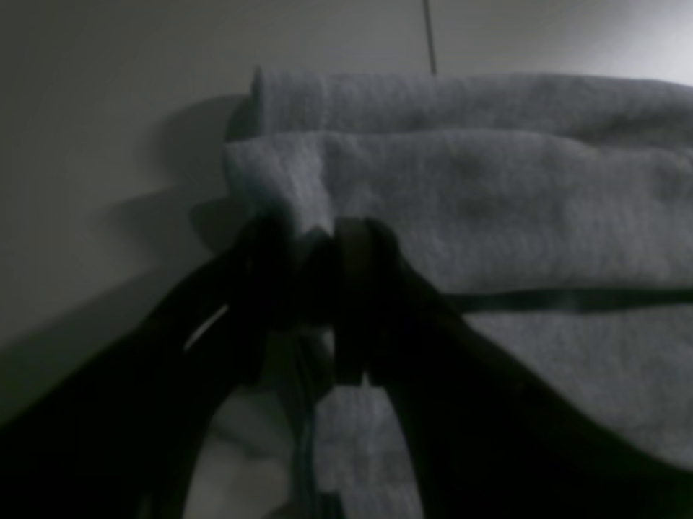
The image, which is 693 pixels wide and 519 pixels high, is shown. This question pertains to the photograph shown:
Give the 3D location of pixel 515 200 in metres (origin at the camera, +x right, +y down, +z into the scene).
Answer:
(0.050, -0.018, 0.122)

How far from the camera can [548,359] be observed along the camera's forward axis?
13.9cm

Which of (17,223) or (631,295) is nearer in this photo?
(17,223)

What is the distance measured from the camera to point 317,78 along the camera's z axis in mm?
116

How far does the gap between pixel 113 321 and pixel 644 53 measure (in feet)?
0.72

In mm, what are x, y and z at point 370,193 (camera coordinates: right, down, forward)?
(7, -19, 116)

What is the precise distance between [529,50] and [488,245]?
0.271 ft

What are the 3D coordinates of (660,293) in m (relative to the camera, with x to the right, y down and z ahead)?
(0.116, 0.013, 0.154)

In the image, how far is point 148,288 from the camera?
105 millimetres

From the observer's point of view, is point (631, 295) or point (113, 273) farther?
point (631, 295)

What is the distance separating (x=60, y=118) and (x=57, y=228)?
0.103 feet

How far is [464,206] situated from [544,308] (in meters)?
0.05

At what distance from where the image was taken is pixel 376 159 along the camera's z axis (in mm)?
116

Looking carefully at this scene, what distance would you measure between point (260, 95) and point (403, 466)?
0.12 m

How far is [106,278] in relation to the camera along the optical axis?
10.2 cm

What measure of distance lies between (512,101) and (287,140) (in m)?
0.08

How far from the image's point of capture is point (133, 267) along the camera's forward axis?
105mm

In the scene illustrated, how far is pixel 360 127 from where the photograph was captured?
12.2cm

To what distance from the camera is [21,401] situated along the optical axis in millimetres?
93

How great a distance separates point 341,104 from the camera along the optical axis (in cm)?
11.9
